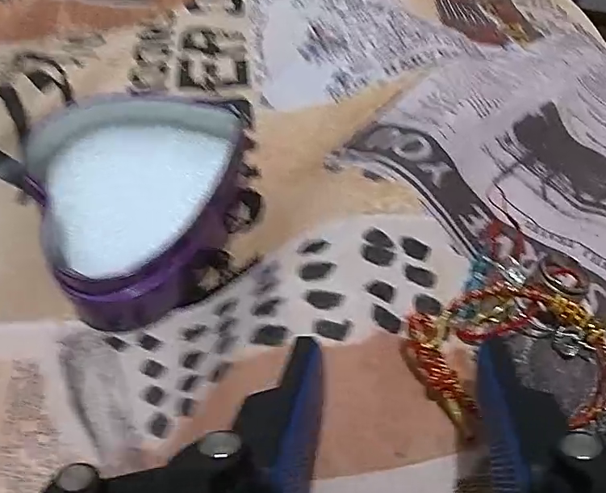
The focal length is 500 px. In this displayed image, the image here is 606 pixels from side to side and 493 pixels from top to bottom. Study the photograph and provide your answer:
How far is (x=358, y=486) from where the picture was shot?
114 mm

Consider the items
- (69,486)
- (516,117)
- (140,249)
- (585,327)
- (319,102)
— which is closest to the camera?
(69,486)

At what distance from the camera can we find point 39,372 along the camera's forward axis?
16.6cm

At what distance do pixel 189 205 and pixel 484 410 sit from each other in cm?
13.2

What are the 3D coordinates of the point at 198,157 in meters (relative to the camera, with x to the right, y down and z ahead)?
(-0.045, -0.037, 0.206)

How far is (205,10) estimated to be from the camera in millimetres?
304

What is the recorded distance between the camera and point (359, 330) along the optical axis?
0.481 ft

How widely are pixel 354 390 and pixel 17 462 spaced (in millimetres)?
120

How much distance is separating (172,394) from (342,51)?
223 millimetres

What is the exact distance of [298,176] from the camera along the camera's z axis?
0.225 m

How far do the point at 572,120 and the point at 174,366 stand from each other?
0.853ft

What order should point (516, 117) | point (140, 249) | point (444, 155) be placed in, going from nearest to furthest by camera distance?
point (140, 249) < point (444, 155) < point (516, 117)

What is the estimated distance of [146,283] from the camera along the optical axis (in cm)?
17.1

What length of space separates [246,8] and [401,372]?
0.277m

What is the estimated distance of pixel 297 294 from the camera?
0.155 metres

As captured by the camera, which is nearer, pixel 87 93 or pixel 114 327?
pixel 114 327

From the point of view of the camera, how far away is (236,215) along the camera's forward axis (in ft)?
0.713

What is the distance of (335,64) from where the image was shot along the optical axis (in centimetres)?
28.1

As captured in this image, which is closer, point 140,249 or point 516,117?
point 140,249

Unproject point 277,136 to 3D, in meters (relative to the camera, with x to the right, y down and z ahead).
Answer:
(-0.014, -0.055, 0.249)

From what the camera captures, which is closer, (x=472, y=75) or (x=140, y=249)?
(x=140, y=249)

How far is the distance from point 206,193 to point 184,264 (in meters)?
0.027

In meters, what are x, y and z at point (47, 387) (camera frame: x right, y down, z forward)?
(-0.097, 0.051, 0.162)
